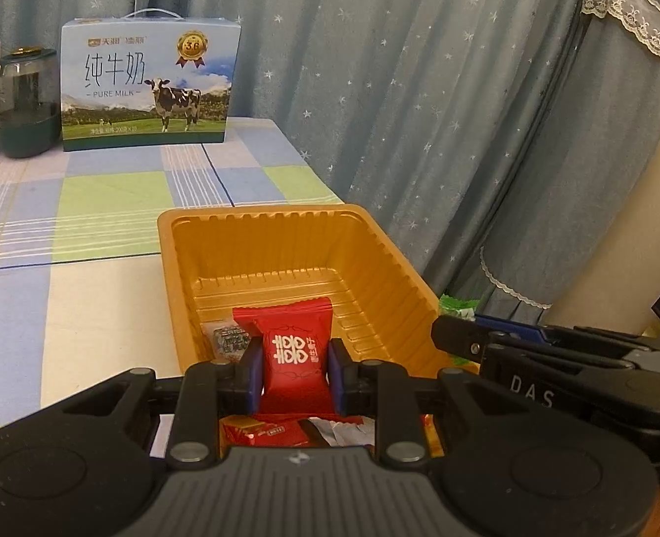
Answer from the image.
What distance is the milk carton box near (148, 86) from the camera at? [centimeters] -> That's 45.8 centimeters.
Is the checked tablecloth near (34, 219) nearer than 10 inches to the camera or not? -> No.
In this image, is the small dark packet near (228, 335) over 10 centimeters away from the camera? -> Yes.
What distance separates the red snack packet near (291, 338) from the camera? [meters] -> Around 0.148 meters.
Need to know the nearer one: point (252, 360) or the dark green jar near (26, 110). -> Closer: point (252, 360)
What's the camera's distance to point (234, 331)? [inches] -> 11.1 inches.
